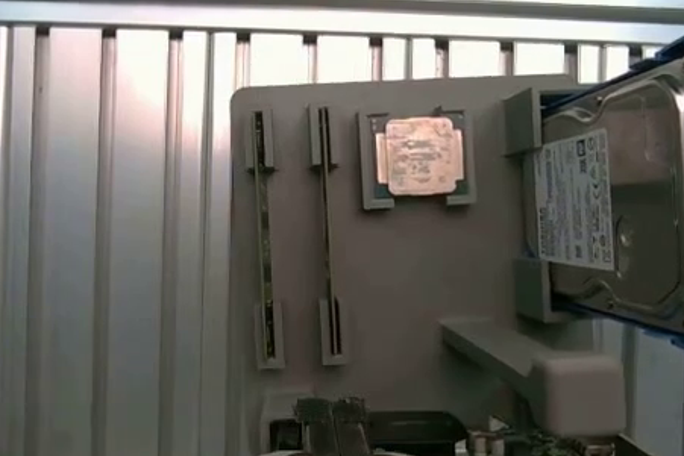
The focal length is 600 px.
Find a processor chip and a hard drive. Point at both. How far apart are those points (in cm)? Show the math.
Processor chip: pixel (420, 149), depth ~ 33.6 cm
Hard drive: pixel (639, 232), depth ~ 23.5 cm
Offset in the image plane ~ 7.9 cm
Depth offset = 33.6 - 23.5 = 10.1 cm
Distance = sqrt(offset in the image plane**2 + depth offset**2) = sqrt(7.9**2 + 10.1**2) = 12.8 cm
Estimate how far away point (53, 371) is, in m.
0.35
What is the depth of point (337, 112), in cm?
34.7
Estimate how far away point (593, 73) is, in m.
0.36
